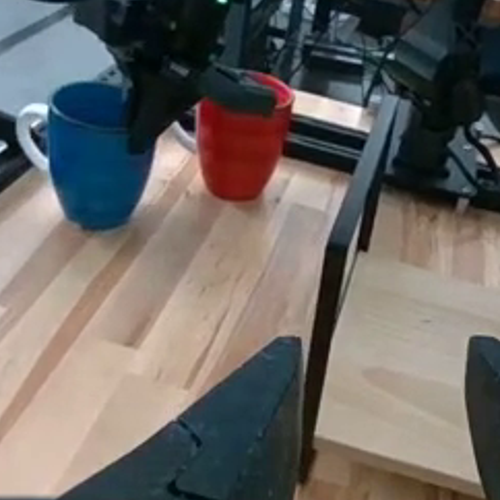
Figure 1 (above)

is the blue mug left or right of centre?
left
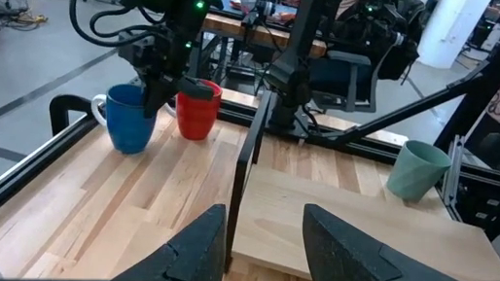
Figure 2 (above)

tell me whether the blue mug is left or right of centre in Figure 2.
left
